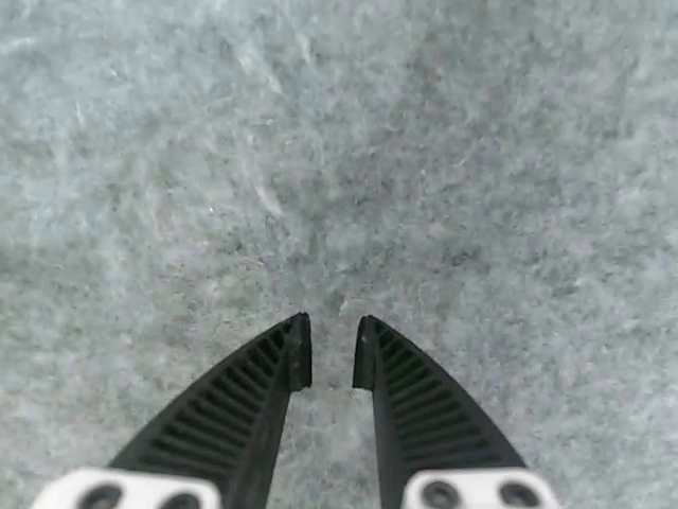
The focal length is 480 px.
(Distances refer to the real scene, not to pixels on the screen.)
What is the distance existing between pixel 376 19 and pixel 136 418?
0.14 m

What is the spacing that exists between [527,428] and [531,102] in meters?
0.10

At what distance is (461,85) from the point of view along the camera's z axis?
137 mm

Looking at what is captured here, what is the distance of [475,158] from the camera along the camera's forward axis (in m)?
0.14

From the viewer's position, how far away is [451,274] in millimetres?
144

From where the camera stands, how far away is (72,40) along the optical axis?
13.3cm

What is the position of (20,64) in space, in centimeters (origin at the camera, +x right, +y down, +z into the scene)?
(-8.7, -5.2, 13.4)

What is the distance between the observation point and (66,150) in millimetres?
137

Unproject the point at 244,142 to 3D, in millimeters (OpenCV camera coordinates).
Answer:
(-26, -30, 137)

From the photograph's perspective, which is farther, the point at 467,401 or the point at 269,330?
the point at 269,330

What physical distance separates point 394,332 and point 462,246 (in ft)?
0.13

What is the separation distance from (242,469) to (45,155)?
0.11 meters

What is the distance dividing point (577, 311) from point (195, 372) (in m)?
0.12

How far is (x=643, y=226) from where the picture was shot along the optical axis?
14.3 cm

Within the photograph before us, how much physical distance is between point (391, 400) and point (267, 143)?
0.258 feet

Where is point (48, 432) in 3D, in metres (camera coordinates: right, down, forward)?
(-0.088, 0.056, 0.148)

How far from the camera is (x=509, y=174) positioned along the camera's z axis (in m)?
0.14

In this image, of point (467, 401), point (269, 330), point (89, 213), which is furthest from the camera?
point (89, 213)

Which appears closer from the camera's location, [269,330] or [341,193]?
[269,330]

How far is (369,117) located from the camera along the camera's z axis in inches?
5.41

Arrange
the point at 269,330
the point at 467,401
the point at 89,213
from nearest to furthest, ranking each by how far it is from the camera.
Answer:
the point at 467,401
the point at 269,330
the point at 89,213

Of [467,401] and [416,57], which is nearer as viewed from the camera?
[467,401]

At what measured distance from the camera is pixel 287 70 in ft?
0.44
